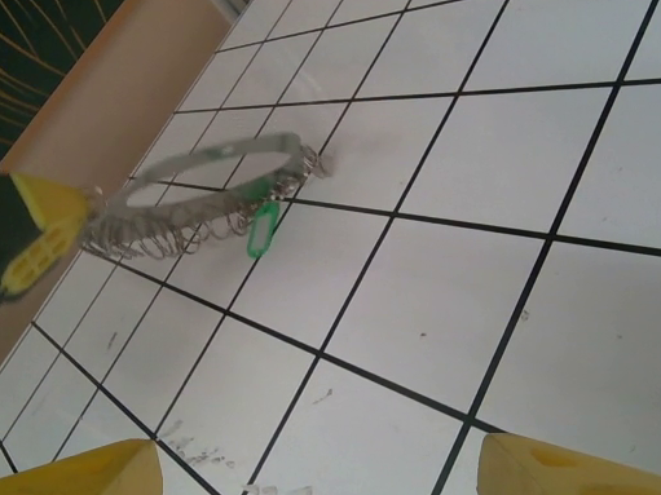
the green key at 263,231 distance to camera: 39 centimetres.
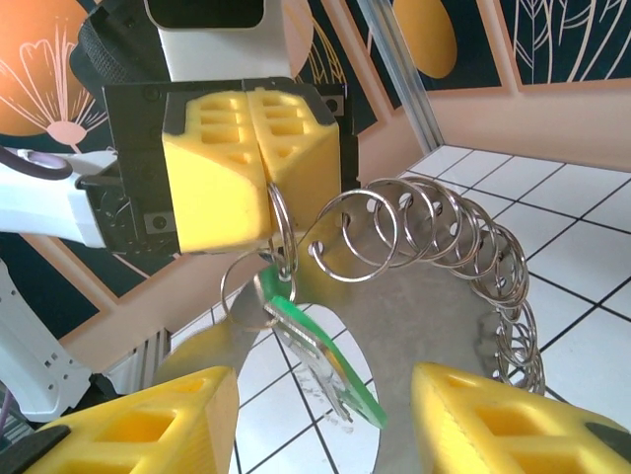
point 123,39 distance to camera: 20 centimetres.
